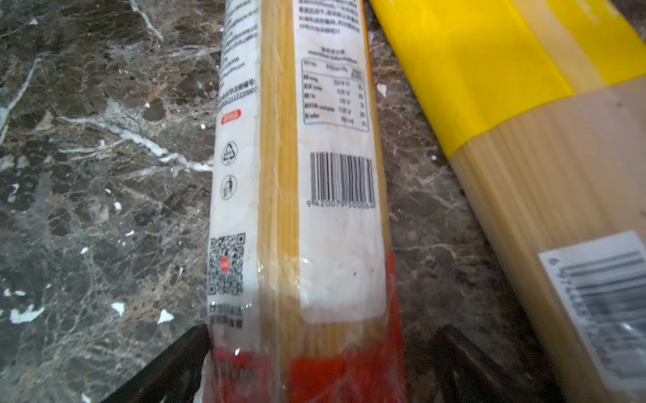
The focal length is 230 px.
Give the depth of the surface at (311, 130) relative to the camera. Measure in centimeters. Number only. 8.9
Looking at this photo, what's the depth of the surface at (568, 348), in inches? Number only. 2.8
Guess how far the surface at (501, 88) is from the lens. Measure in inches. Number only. 3.5
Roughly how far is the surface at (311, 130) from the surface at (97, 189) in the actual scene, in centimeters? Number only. 14.5
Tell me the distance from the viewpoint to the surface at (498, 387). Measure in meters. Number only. 0.058
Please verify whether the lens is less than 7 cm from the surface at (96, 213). no
